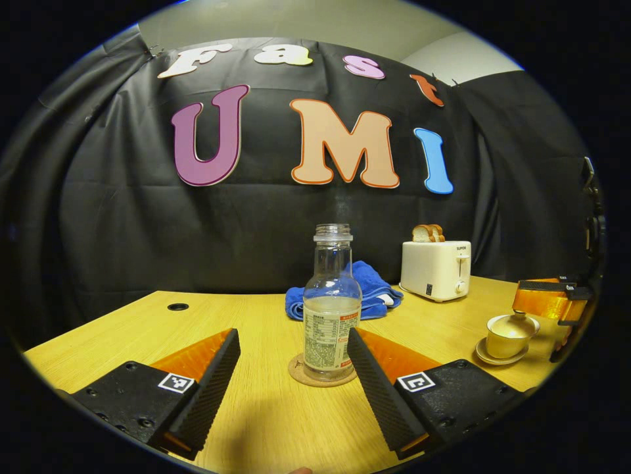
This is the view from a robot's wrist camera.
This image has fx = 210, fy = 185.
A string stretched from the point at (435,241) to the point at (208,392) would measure 54.3 cm.
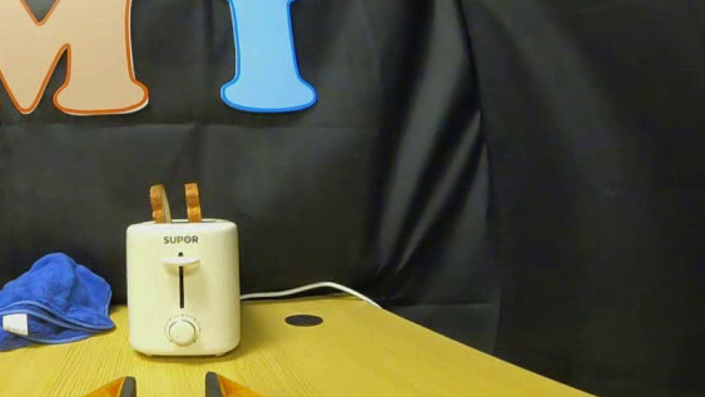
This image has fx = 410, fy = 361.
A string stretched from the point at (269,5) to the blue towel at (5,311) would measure 74.3 cm.
